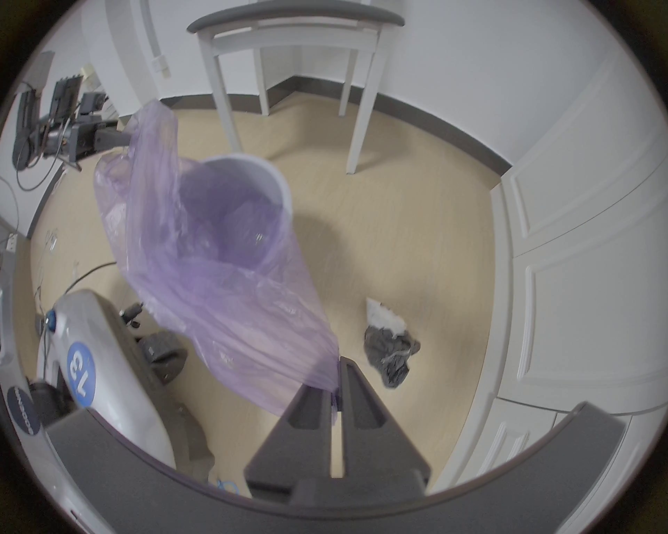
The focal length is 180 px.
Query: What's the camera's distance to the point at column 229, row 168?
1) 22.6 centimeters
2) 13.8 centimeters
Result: 1
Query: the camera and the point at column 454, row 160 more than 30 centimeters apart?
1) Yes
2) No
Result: 1
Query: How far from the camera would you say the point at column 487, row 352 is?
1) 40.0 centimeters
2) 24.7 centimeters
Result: 1
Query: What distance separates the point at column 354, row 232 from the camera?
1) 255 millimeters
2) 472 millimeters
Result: 2
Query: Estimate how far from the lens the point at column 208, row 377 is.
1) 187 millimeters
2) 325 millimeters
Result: 2
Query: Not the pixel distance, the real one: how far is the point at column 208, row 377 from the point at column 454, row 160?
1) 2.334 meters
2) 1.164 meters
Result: 2
